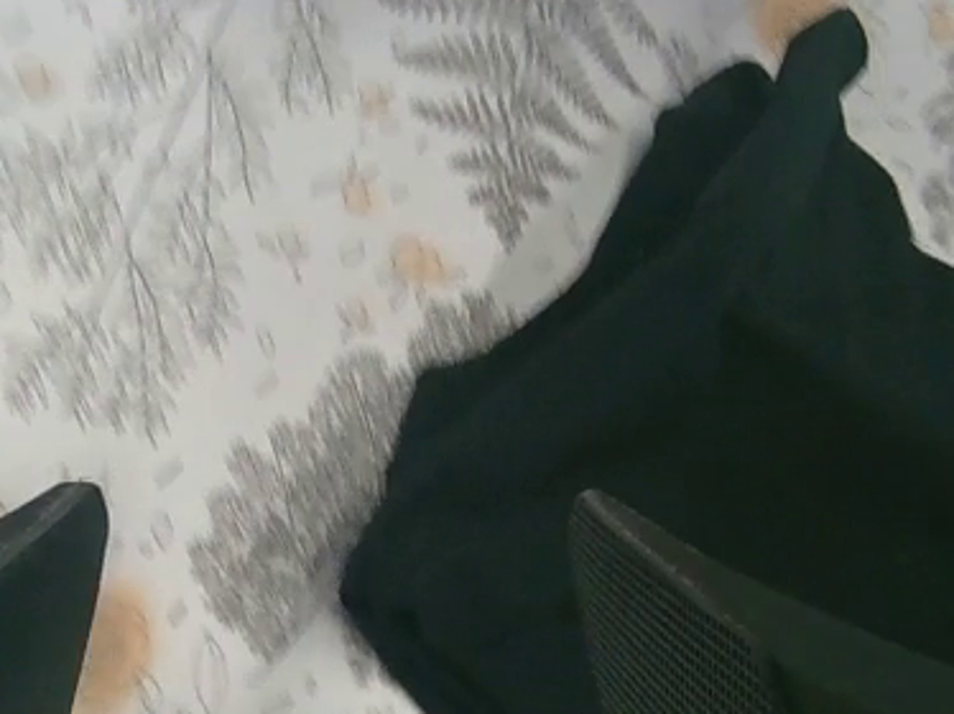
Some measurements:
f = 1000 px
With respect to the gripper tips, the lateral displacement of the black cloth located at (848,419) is 15.8 centimetres to the right.
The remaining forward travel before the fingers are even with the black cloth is 10.8 centimetres.
